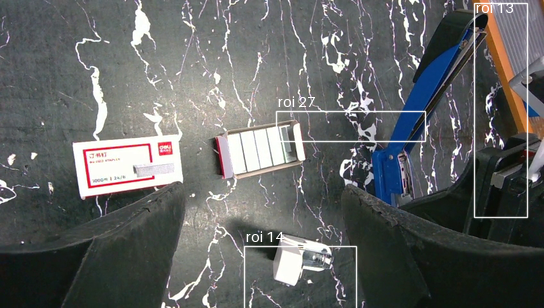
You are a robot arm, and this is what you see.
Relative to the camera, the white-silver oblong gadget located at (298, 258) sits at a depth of 8 in.
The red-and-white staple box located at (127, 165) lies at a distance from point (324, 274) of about 9 in.
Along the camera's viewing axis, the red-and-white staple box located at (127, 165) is 8 in out.
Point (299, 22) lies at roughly 11 in from the camera.
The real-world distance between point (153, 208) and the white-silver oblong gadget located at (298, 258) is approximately 5 in.
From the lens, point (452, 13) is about 9 in away.
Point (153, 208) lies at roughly 4 in from the camera.
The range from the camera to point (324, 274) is 11 in.
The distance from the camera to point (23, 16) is 7 in.
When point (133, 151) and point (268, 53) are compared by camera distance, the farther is point (268, 53).
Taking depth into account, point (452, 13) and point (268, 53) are 6 in apart.
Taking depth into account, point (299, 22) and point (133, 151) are 8 in apart.
